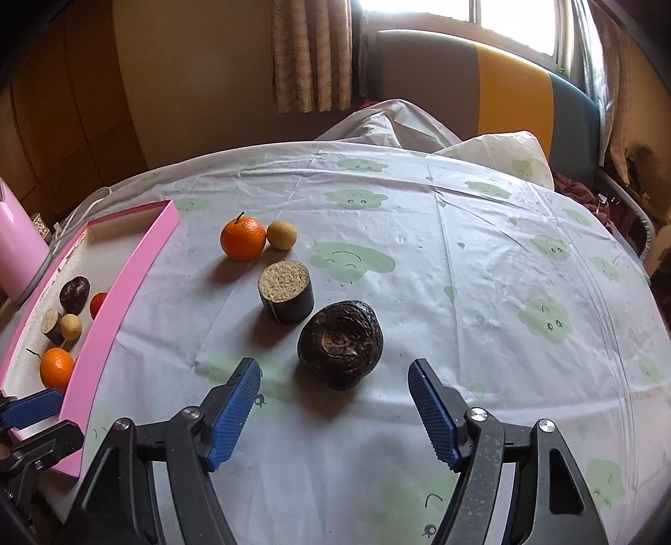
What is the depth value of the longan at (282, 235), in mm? Around 204 millimetres.
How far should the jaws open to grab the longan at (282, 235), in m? Around 0.027 metres.
